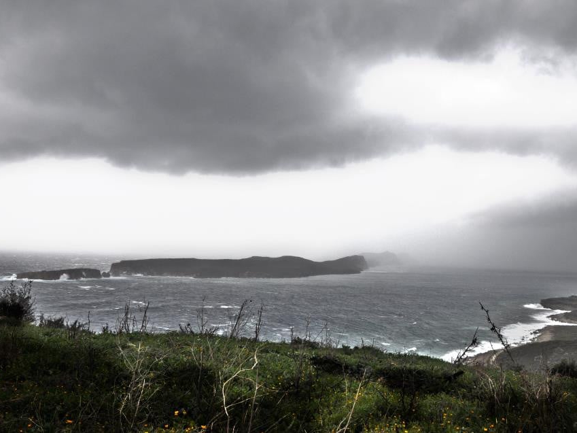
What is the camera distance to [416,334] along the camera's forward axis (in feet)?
164

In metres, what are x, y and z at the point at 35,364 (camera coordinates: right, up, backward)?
(-8.84, -5.20, -11.64)

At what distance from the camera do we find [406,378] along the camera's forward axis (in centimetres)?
1474

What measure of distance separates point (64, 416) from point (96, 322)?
1572 inches

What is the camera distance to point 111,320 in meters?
45.2

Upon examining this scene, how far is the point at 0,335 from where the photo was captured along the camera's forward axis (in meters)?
13.3

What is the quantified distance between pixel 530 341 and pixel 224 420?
53.0 metres

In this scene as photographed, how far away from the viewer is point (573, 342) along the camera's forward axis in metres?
44.2

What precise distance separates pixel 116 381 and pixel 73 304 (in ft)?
182

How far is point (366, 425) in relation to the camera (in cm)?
1014

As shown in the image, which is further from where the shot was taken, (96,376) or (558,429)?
(96,376)

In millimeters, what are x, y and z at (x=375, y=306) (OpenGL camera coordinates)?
(18950, -19843, -75454)

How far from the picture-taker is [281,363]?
1520 cm

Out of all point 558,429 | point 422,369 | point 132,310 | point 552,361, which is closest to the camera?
point 558,429

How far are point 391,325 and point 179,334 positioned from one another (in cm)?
4159

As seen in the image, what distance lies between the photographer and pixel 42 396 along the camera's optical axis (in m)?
9.47

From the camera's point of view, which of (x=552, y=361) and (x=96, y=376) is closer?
(x=96, y=376)

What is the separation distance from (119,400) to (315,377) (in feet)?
24.0

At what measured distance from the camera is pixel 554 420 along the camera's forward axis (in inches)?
264

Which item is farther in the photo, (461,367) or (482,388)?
(461,367)

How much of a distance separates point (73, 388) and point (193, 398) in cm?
369

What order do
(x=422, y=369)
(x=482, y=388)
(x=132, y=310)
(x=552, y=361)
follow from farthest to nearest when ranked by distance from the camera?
(x=132, y=310)
(x=552, y=361)
(x=422, y=369)
(x=482, y=388)

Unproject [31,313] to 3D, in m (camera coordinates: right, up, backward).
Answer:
(-16.64, -6.31, -21.62)
